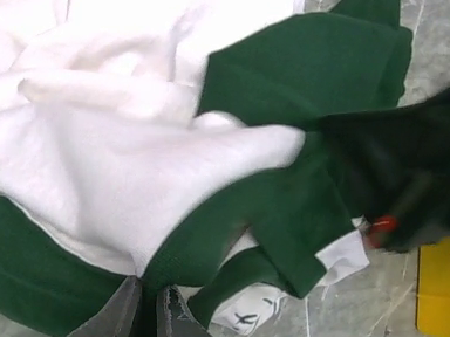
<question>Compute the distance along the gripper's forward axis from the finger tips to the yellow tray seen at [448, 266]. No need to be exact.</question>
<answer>About 15 centimetres</answer>
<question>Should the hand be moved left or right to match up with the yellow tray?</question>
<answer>Right</answer>
